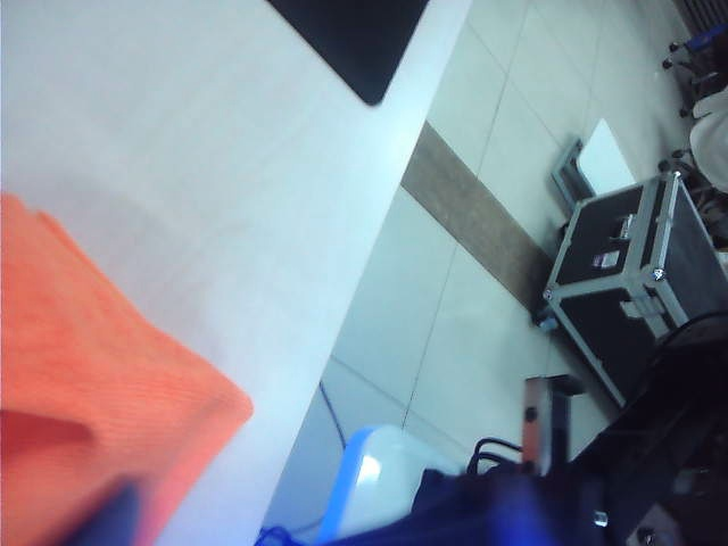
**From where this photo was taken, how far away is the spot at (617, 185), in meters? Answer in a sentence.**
The distance from the camera to the spot at (617, 185) is 2.640 meters.

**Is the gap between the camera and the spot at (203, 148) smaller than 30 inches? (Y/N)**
Y

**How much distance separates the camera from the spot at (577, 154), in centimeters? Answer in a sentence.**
The camera is separated from the spot at (577, 154) by 242.5 centimeters.

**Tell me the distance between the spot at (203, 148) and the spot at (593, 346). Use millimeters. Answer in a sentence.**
Taking depth into account, the spot at (203, 148) and the spot at (593, 346) are 1831 millimeters apart.

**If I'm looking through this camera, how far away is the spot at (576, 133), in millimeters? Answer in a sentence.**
The camera sees the spot at (576, 133) at a depth of 2525 millimeters.

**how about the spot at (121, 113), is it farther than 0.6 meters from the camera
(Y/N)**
N

